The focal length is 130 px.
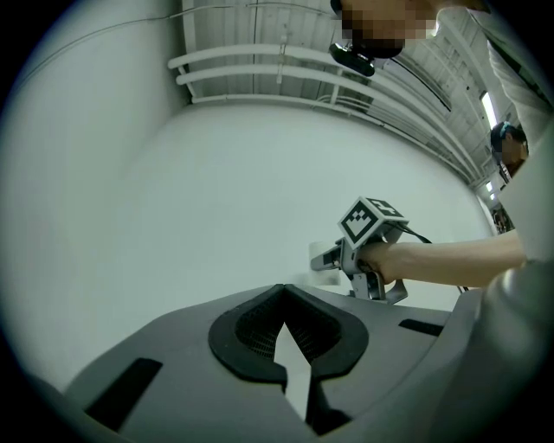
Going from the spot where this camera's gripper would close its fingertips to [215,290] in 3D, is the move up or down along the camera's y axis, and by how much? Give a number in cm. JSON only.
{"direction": "down", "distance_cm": 14.2}

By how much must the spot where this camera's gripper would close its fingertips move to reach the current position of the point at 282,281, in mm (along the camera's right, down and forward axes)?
(4, 121, 243)

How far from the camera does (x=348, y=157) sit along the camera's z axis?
696 millimetres

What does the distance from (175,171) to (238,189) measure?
357 mm

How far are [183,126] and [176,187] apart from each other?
0.675m

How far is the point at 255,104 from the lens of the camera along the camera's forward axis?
945mm

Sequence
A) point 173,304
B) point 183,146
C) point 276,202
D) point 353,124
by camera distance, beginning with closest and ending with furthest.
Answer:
point 173,304 → point 276,202 → point 183,146 → point 353,124

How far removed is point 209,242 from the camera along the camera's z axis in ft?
1.258

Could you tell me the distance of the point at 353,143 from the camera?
80.6 centimetres

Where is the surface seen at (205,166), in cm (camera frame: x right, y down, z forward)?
(-33.9, -25.2, 53.7)

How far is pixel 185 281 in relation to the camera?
317 mm

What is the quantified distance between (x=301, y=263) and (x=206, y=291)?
291mm

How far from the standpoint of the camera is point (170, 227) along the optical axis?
15.18 inches

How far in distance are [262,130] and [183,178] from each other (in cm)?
56.4

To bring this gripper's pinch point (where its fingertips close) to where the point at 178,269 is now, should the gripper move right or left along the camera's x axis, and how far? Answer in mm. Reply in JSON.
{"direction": "left", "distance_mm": 313}

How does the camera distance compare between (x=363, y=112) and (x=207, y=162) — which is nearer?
(x=207, y=162)

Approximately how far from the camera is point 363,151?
77.1cm

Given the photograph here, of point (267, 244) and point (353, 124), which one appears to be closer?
point (267, 244)

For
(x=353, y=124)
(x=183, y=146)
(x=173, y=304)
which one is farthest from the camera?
(x=353, y=124)

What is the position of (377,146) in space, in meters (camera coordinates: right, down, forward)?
(0.846, -0.632, 0.866)

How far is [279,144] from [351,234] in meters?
0.669

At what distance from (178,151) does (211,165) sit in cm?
28.6

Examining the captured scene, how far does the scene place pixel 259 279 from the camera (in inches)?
13.84

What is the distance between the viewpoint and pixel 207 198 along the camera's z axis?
1.502 feet

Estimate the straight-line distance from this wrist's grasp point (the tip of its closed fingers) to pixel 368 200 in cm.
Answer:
18.0

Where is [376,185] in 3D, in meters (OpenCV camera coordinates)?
(0.538, -0.194, 0.610)

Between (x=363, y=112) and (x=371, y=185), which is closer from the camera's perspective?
(x=371, y=185)
